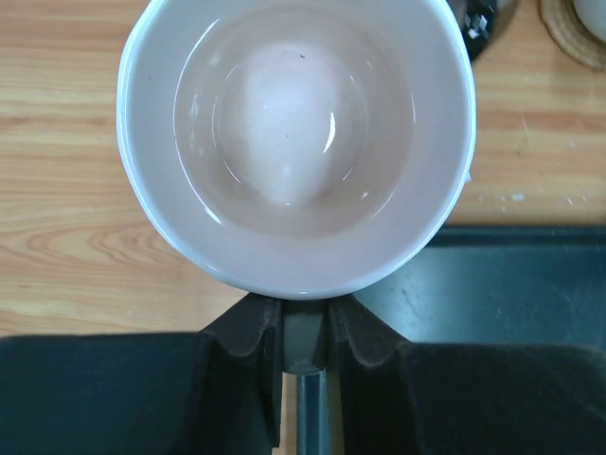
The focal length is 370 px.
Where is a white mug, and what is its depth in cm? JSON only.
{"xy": [297, 133], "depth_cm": 13.3}
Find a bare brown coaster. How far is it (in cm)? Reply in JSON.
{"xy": [566, 28], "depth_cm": 25.2}
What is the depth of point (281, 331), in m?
0.097
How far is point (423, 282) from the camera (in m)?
0.257
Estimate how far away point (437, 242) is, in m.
0.253
